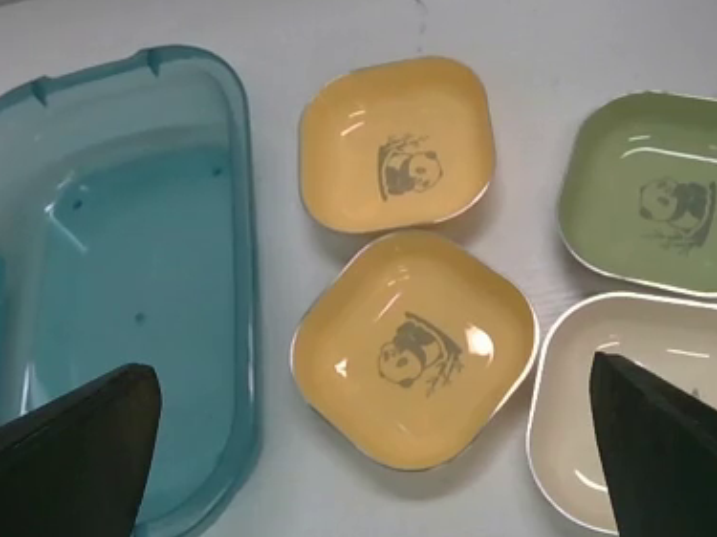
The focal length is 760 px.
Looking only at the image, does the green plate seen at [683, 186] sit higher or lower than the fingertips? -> Higher
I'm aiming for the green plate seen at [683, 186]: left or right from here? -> Right
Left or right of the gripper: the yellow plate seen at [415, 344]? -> Right
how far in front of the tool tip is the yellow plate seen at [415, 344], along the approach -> 21.6 cm
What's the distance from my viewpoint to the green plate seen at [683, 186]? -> 51.8 cm
